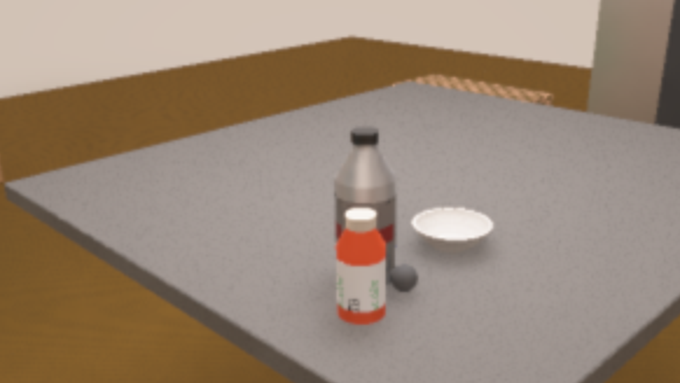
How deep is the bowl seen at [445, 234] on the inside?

~1.0 inches

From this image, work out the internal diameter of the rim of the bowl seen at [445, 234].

~3.6 inches

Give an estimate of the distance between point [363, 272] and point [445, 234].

~9.6 inches

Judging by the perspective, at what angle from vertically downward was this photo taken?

~69 degrees

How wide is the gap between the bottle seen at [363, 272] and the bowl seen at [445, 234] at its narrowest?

~5.0 inches

